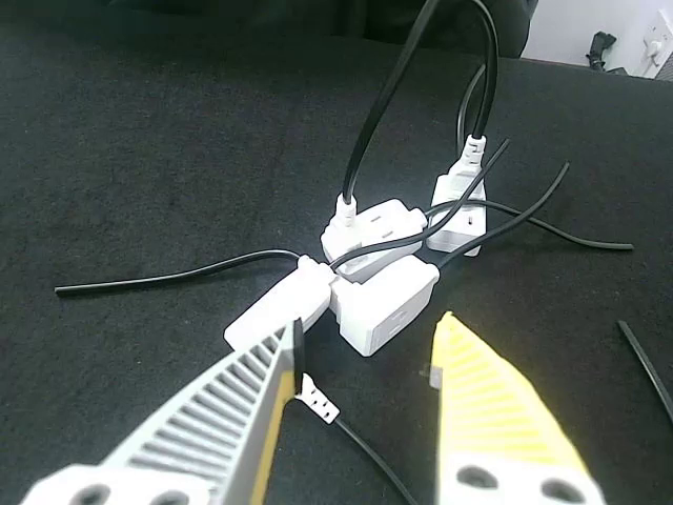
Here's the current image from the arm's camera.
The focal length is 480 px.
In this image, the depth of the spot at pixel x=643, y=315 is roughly 10.0 inches.
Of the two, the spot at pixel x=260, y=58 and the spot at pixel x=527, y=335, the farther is the spot at pixel x=260, y=58.
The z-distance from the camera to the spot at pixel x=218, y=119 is 12.9 inches.
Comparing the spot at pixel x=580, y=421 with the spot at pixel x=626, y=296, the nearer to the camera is the spot at pixel x=580, y=421.
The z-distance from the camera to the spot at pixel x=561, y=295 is 10.1 inches.
